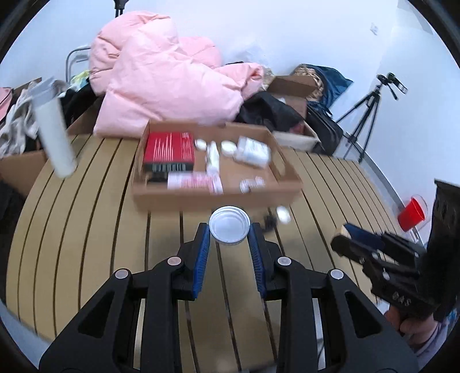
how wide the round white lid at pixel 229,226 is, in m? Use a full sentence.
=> Measured across, the round white lid at pixel 229,226 comes to 0.029 m.
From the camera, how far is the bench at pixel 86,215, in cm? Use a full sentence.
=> Looking through the camera, the bench at pixel 86,215 is about 24.2 cm away.
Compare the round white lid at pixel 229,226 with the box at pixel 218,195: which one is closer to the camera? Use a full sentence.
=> Looking at the round white lid at pixel 229,226 and the box at pixel 218,195, the camera sits closer to the round white lid.
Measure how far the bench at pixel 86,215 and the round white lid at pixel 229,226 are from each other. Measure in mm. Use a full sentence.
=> Between the bench at pixel 86,215 and the round white lid at pixel 229,226, the distance is 289 mm.
